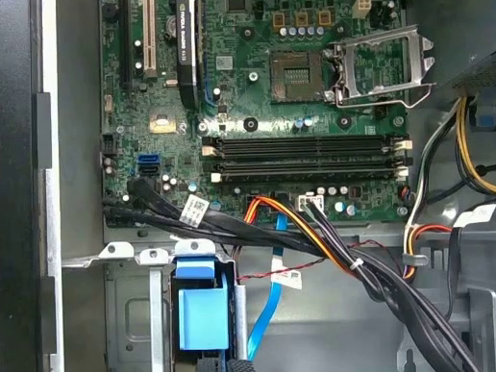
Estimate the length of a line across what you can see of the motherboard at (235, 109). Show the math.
Actual size ≈ 24.3 cm
Endpoints: (103, 109), (405, 109)
Size in pixels = 405 - 103 = 302 px
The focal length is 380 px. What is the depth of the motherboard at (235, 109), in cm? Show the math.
Distance = focal length · actual size / size in pixels = 380 · 24.3 / 302 = 30.6 cm
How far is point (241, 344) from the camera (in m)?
0.177
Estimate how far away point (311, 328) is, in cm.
32.2
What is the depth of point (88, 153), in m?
0.273
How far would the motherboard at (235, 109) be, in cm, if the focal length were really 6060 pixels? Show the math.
Distance = focal length · actual size / size in pixels = 6060 · 24.3 / 302 = 487.6 cm
